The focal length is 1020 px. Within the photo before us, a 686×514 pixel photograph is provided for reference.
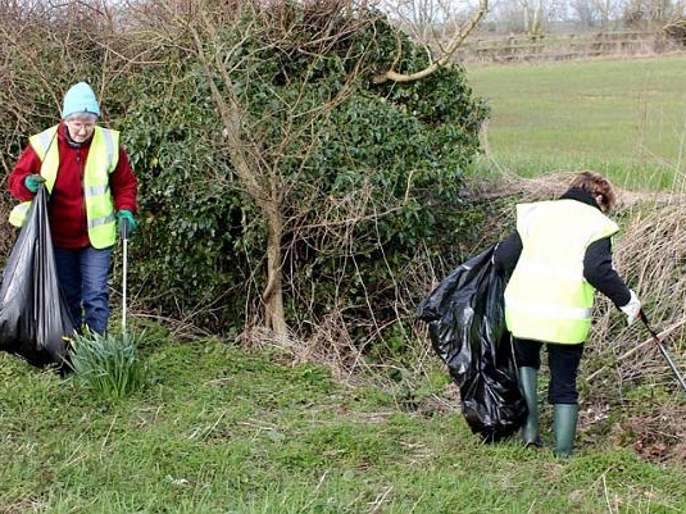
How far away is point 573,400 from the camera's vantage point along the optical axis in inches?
207

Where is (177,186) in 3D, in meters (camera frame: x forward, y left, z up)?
(7.14, 1.16, 0.49)

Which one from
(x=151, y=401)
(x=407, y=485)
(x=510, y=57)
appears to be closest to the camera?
(x=407, y=485)

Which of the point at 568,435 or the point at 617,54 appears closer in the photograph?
the point at 568,435

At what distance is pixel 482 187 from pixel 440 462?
3.71m

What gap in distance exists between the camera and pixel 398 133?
733cm

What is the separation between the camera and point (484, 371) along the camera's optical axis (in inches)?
216

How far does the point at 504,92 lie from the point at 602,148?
41.4 feet

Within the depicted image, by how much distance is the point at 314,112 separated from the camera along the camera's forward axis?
273 inches

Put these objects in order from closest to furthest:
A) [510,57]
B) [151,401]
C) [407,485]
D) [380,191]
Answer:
[407,485]
[151,401]
[380,191]
[510,57]

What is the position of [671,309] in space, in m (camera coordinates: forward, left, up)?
(6.61, -2.13, -0.34)

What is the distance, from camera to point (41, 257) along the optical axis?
6173 millimetres

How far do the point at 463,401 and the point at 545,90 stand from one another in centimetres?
2185

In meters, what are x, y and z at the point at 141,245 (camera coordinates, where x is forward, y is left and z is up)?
(7.84, 1.54, 0.09)

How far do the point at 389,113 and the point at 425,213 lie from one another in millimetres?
768

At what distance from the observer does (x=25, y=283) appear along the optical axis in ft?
20.0

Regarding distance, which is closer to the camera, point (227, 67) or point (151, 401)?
point (151, 401)

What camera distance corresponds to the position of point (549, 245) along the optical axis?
16.8ft

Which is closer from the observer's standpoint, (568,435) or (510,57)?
(568,435)

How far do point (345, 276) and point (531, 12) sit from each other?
18021 millimetres

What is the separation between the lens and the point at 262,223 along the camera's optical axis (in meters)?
7.03

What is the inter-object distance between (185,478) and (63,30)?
6309mm

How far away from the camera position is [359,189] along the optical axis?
6949 millimetres
